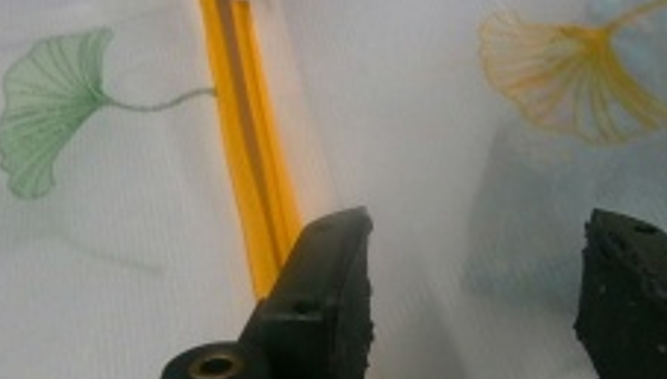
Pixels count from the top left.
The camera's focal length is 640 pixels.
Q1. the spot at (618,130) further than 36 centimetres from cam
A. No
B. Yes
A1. A

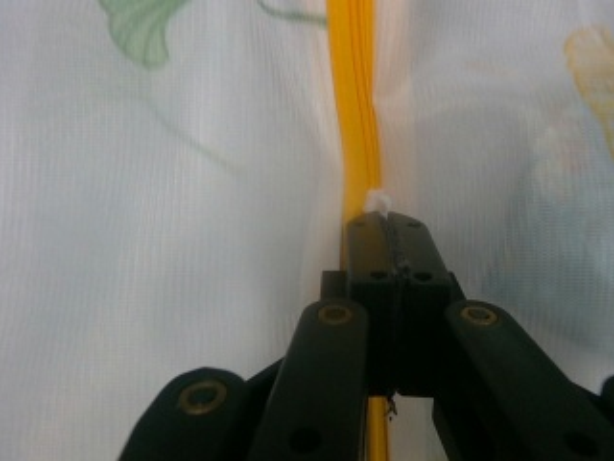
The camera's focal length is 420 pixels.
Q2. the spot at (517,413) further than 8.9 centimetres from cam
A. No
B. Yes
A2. A

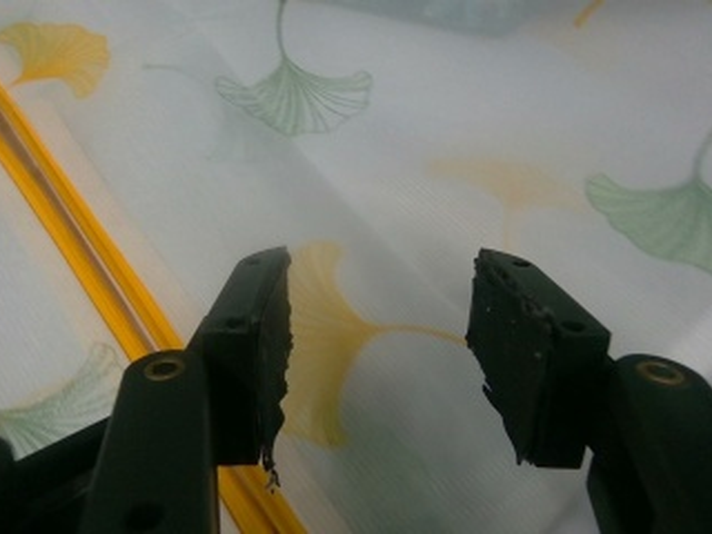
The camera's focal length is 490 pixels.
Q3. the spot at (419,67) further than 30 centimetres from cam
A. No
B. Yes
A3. A

